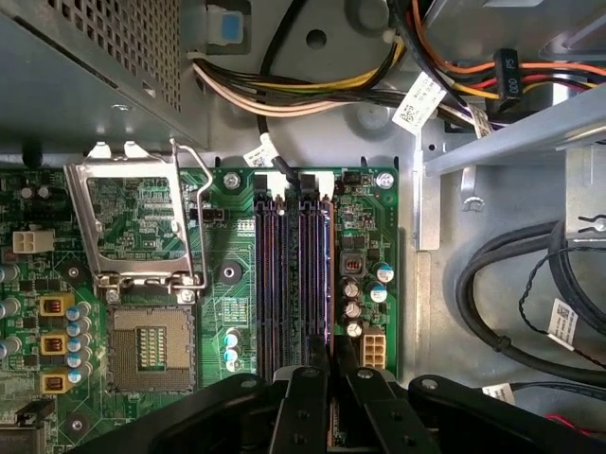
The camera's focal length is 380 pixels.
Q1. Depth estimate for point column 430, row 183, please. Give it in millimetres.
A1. about 182 mm

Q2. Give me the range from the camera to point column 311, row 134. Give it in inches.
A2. about 7.4 in

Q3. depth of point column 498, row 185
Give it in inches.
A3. about 7.5 in

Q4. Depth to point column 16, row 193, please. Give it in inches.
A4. about 7.0 in

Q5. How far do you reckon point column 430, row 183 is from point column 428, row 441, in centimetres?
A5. about 13.0 cm

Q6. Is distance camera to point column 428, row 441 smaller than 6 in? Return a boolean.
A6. true

